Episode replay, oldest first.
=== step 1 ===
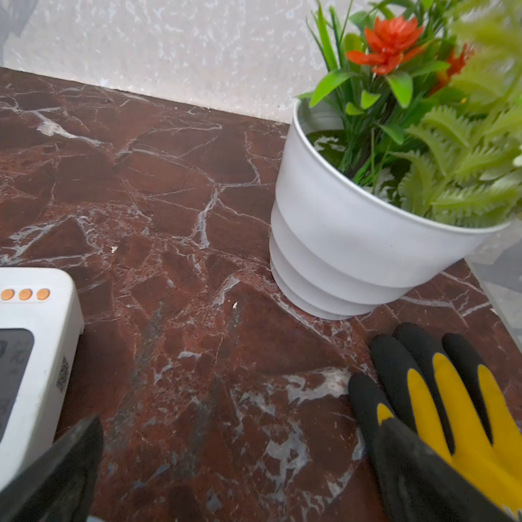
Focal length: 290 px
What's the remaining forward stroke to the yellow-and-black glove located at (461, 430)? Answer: 50 mm
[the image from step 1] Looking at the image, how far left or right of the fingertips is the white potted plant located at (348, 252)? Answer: Right 58 mm
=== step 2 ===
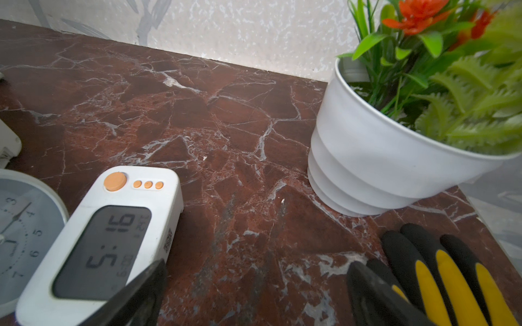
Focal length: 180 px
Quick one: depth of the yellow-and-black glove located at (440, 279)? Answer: 148 mm
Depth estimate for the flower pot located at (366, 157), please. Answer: 128 mm
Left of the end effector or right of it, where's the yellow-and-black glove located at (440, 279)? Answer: Right
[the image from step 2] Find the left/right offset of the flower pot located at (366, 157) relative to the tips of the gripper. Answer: Right 77 mm
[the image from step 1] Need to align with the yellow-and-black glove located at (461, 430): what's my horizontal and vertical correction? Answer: Right 129 mm, then down 69 mm
